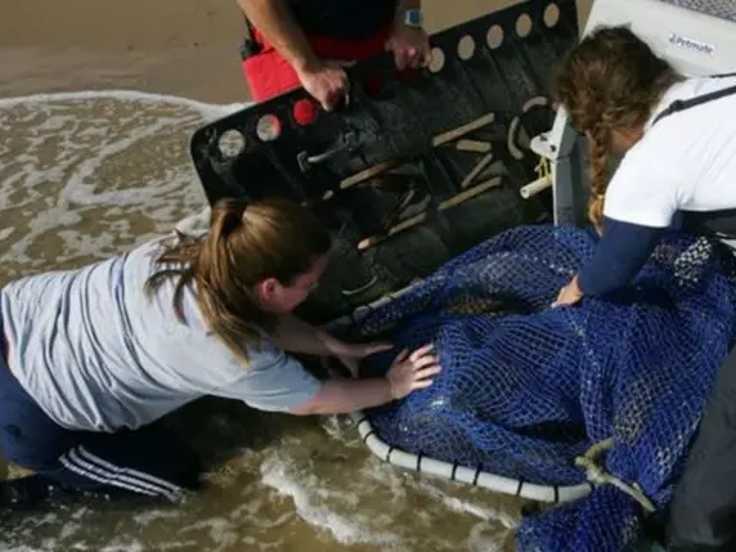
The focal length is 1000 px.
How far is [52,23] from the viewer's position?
724 centimetres

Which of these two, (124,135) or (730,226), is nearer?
(730,226)

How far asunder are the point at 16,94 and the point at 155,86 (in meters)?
0.95

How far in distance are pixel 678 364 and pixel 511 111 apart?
1215 millimetres

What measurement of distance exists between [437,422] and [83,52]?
4.74 m

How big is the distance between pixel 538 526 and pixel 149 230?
263 centimetres

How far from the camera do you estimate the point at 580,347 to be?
3067mm

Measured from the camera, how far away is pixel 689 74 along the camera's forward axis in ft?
10.5

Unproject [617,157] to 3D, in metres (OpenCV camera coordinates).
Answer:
(0.76, -0.36, 3.00)

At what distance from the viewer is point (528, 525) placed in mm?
2865

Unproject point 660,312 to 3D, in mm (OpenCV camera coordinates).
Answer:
(919, 114, 3097)

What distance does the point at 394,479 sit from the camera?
3349mm

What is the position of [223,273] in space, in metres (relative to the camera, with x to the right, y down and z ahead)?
(-0.39, -0.01, 2.69)

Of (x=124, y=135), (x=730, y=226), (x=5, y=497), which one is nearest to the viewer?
(x=730, y=226)

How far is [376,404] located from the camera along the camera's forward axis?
3.16 m

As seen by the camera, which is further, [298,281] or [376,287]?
[376,287]

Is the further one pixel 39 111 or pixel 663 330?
pixel 39 111

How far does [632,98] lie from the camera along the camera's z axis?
2.64 metres

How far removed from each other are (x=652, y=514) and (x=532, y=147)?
1357mm

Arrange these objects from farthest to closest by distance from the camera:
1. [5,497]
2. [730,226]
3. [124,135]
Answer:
[124,135], [5,497], [730,226]

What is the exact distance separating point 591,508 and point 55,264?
2.82 metres

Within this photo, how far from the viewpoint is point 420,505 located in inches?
128

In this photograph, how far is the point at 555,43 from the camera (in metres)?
3.79
